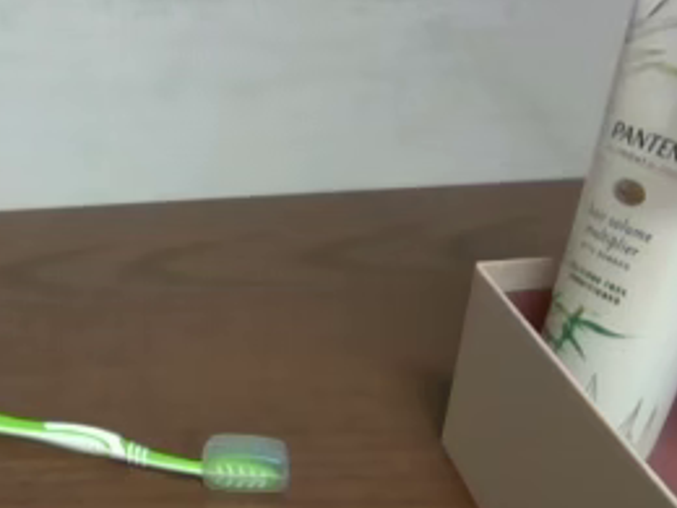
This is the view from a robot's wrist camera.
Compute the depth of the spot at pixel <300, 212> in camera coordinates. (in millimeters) about 616 mm
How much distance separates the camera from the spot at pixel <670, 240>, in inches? about 11.4 in
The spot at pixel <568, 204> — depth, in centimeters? about 66.6 cm
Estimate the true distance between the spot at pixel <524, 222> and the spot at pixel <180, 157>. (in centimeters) about 24.4 cm
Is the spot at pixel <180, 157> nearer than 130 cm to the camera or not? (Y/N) Y
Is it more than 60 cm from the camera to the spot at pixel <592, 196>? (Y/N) N
